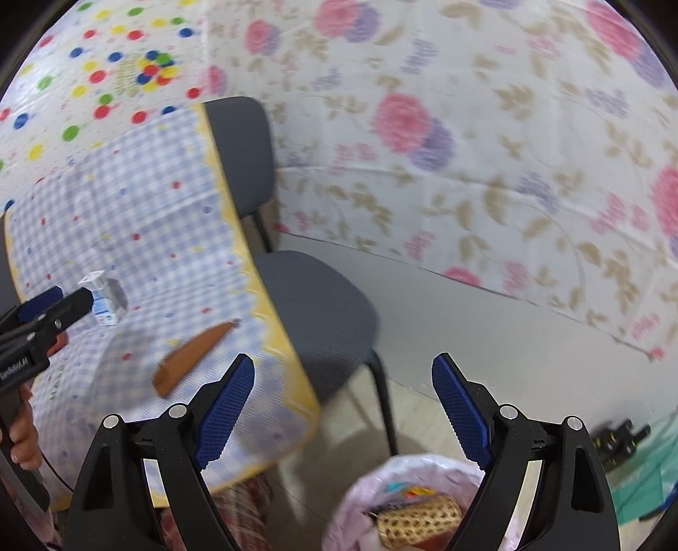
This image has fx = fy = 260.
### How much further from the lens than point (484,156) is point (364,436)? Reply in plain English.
Around 306 millimetres deeper.

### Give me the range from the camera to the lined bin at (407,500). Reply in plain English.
Maybe 323 millimetres.

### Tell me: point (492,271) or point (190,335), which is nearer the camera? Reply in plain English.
That would be point (190,335).

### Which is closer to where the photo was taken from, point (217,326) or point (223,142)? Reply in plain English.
Should be point (217,326).

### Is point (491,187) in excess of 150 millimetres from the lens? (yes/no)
yes

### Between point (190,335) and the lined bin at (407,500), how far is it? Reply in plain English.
Straight line: 435 millimetres.

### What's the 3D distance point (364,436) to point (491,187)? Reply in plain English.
~653 millimetres

